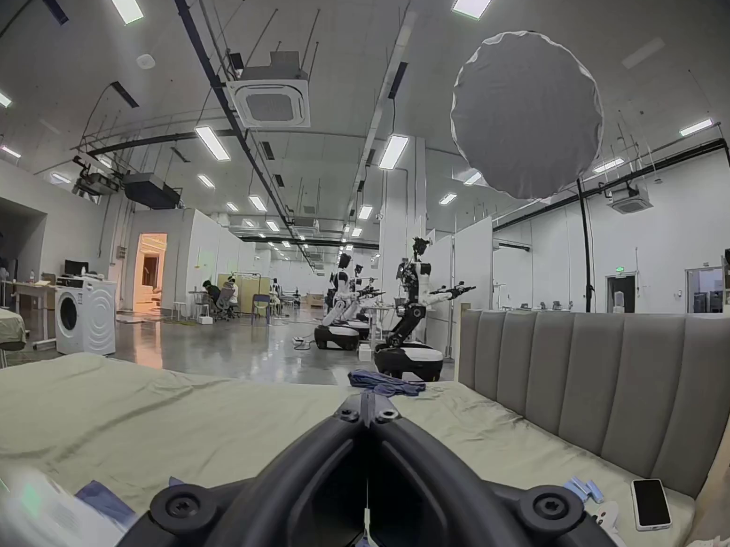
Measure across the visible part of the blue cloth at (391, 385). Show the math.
Real span ≈ 31.5 cm
Edges: (348, 376), (420, 392)
Span in pixels = √((420 - 348)² + (392 - 376)²) = 74 px
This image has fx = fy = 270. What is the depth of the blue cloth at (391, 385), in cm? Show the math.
Depth = focal length · real span / span in pixels = 270 · 31.5 / 74 = 114.9 cm
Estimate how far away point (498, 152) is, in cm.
113.6
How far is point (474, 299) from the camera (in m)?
3.02
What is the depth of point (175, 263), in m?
6.17
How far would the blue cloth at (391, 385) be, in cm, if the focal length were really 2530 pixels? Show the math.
Depth = focal length · real span / span in pixels = 2530 · 31.5 / 74 = 1077.0 cm
